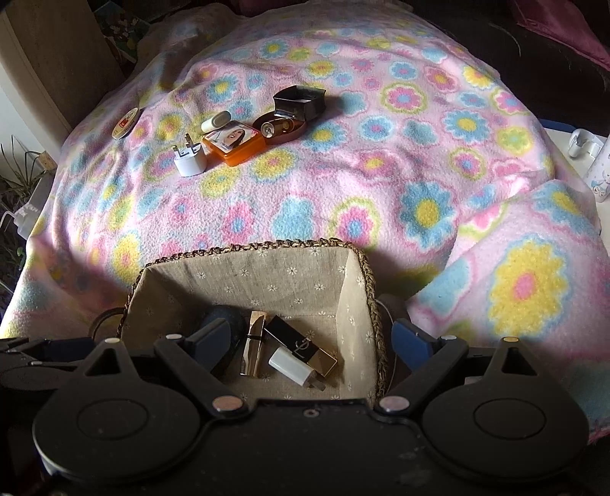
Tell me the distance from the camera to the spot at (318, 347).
roughly 0.259 metres
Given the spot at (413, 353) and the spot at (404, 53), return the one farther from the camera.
the spot at (404, 53)
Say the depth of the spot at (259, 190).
roughly 0.288 metres
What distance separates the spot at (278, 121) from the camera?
roughly 0.328 metres
